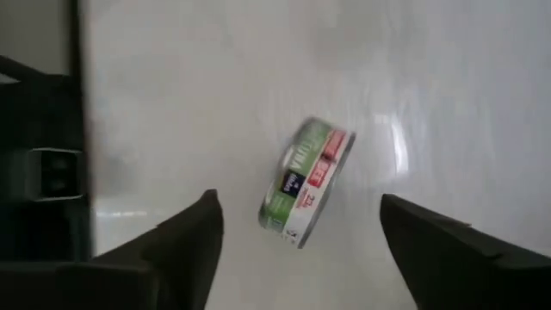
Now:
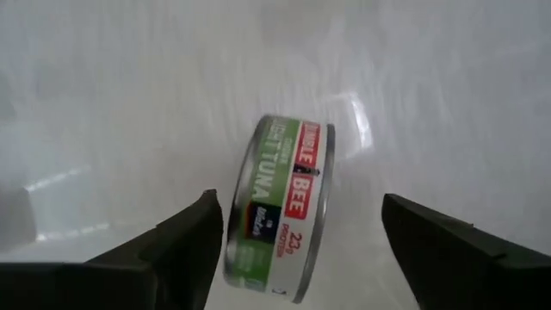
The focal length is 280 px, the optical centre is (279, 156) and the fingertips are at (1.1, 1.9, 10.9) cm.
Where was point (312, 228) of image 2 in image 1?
[322, 194]
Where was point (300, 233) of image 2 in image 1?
[313, 196]
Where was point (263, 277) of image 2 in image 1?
[284, 220]
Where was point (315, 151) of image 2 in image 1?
[337, 147]
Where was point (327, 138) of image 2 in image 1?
[349, 141]
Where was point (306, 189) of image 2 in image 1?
[324, 170]
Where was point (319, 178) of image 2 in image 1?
[335, 165]
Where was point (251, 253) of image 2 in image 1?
[280, 201]
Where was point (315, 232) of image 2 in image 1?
[324, 197]
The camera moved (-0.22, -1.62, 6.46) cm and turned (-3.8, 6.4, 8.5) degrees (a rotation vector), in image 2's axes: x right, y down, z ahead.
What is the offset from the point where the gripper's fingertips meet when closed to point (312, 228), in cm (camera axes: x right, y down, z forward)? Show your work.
In image 1: (322, 194)
Lens distortion: small
Corrected for the turn = (322, 194) rotated by (3.8, -6.4, -8.5) degrees = (294, 171)
Parallax in y = 171 − 228 = -57 px
Pixels from centre = 171 − 156 = 15 px
Depth = (focal length × move down − pixels from centre × move ahead) / parallax = (280 × (-1.62) − 15 × 6.46) / (-57) = (-453.6 − 96.9) / (-57) = -550.5 / (-57) = 9.7 cm
Right of the camera = (x − centre x) × depth / focal length = (312 − 279) × 9.7 / 280 = 1.1 cm
Down from the camera = (y − centre y) × depth / focal length = (228 − 156) × 9.7 / 280 = 2.5 cm
From the fingertips = (right, down, depth) − fingertips = (1.1, 2.5, 9.7) − (1.1, 1.9, 10.9) = (0.0, 0.6, -1.2) cm
Between the fingers? yes
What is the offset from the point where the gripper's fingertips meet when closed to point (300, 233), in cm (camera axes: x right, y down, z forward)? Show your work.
In image 1: (313, 196)
Lens distortion: small
Corrected for the turn = (313, 196) rotated by (3.8, -6.4, -8.5) degrees = (286, 174)
Parallax in y = 174 − 233 = -59 px
Pixels from centre = 174 − 156 = 18 px
Depth = (focal length × move down − pixels from centre × move ahead) / parallax = (280 × (-1.62) − 18 × 6.46) / (-59) = (-453.6 − 116.28) / (-59) = -569.88 / (-59) = 9.7 cm
Right of the camera = (x − centre x) × depth / focal length = (300 − 279) × 9.7 / 280 = 0.7 cm
Down from the camera = (y − centre y) × depth / focal length = (233 − 156) × 9.7 / 280 = 2.7 cm
From the fingertips = (right, down, depth) − fingertips = (0.7, 2.7, 9.7) − (1.1, 1.9, 10.9) = (-0.4, 0.8, -1.2) cm
Between the fingers? yes
